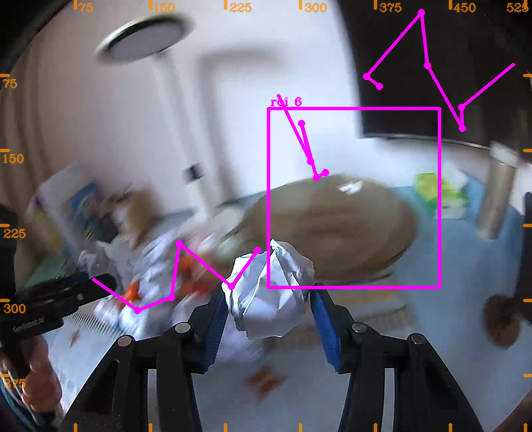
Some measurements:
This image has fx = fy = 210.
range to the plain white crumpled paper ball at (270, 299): 99 mm
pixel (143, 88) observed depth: 346 mm
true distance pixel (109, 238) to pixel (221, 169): 477 mm
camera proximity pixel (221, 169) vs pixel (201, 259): pixel (201, 259)
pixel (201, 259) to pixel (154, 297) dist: 100 mm
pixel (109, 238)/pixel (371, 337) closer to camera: pixel (371, 337)
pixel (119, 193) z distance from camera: 524 mm
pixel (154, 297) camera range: 252 mm
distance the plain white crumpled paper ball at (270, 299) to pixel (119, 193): 663 mm
